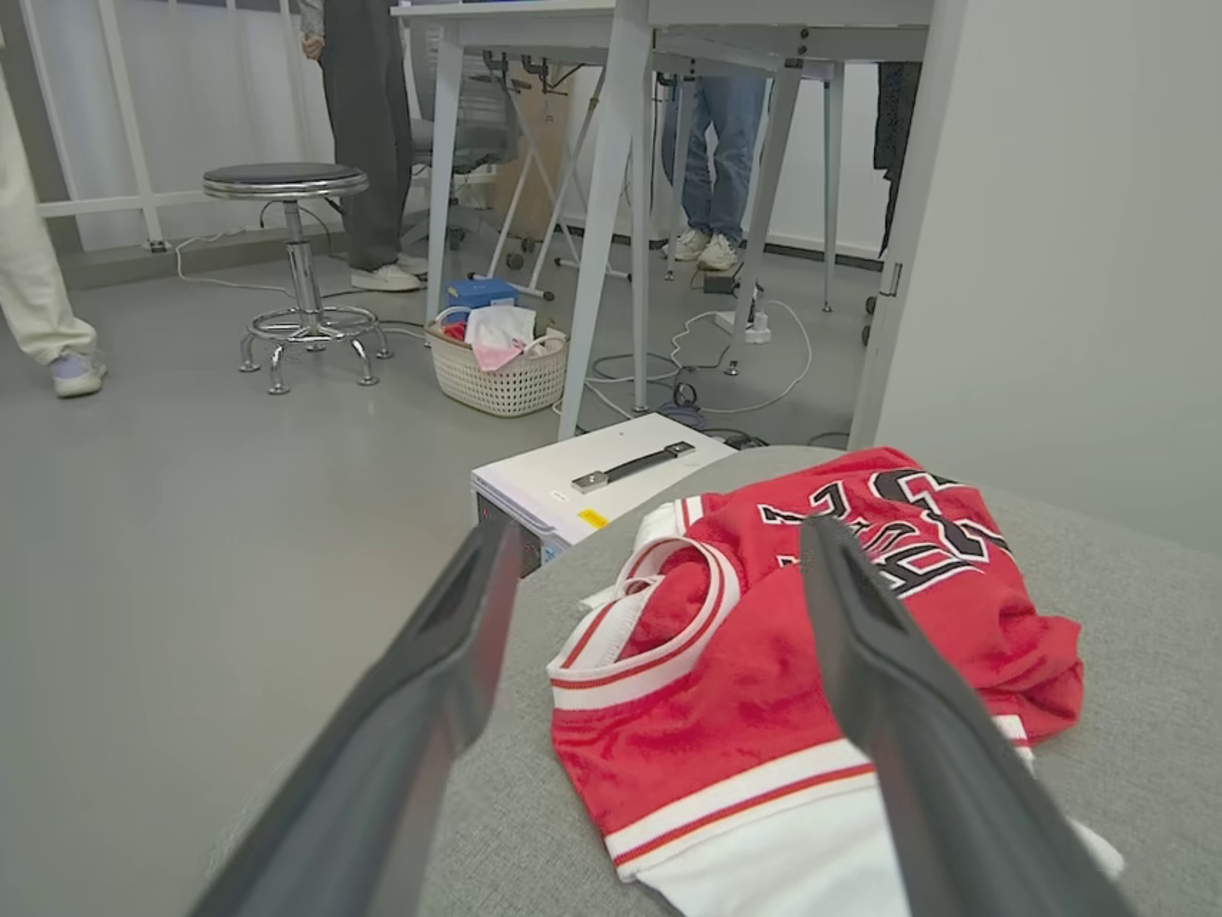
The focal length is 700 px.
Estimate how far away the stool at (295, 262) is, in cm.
150.7
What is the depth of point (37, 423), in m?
1.47
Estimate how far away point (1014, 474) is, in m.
0.72
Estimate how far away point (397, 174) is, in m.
2.12
